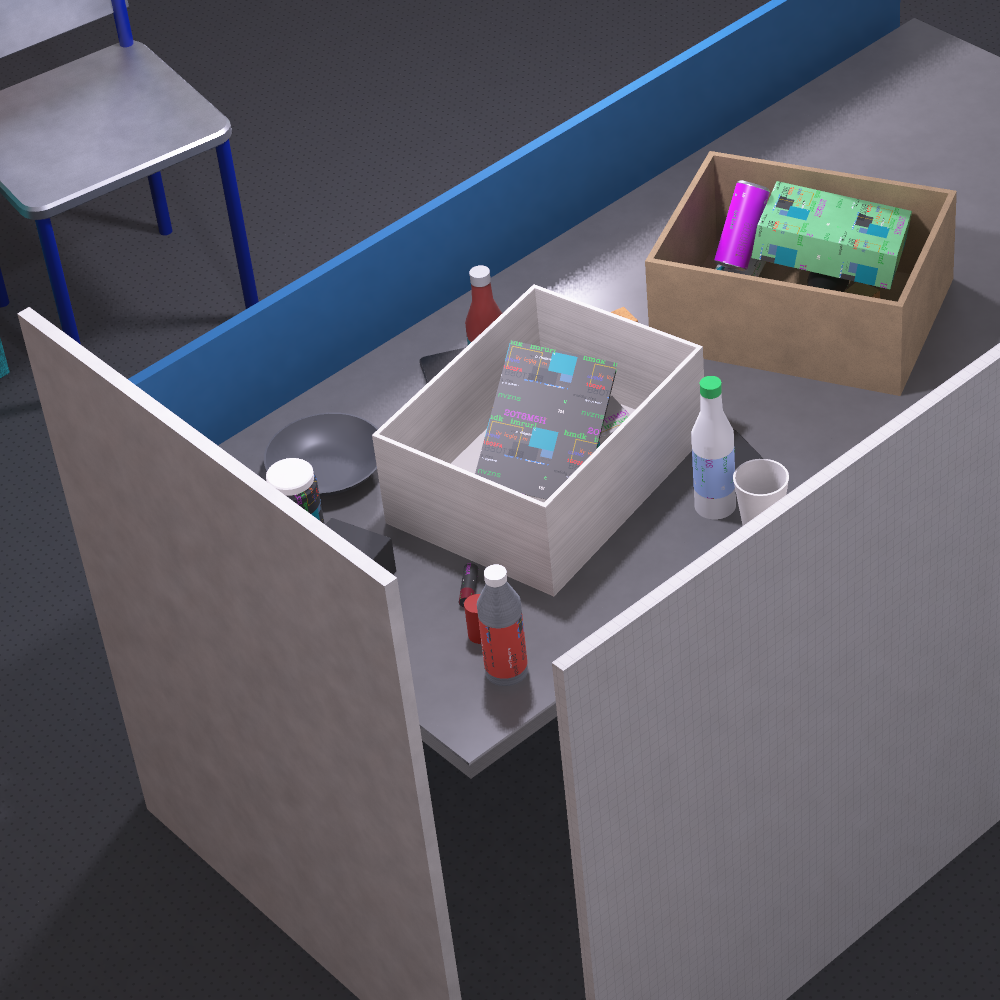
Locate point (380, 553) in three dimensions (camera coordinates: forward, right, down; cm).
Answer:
(370.9, -16.8, 7.5)

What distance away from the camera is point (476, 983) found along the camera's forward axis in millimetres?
3997

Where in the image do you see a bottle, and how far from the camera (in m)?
[713,455], 3.711 m

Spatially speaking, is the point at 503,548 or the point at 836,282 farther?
the point at 836,282

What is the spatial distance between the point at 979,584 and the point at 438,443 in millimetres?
809

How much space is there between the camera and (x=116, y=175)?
487.1 centimetres

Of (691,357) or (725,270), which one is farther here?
(725,270)

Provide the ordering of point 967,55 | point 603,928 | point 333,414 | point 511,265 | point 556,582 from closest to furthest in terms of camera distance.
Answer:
1. point 603,928
2. point 556,582
3. point 333,414
4. point 511,265
5. point 967,55

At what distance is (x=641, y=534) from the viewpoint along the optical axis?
3.782m

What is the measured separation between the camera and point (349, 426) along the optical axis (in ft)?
13.054

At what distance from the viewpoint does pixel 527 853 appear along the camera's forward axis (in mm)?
4179

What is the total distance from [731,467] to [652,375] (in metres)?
0.242

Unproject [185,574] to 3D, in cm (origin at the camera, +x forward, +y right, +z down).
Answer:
(364.5, -43.5, 10.3)

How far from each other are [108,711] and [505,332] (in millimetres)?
1070

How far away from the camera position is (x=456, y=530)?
12.299 ft

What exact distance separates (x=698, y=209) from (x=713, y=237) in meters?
0.119

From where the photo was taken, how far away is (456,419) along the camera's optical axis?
3.898 m

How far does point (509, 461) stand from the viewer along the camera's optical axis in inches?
148.87
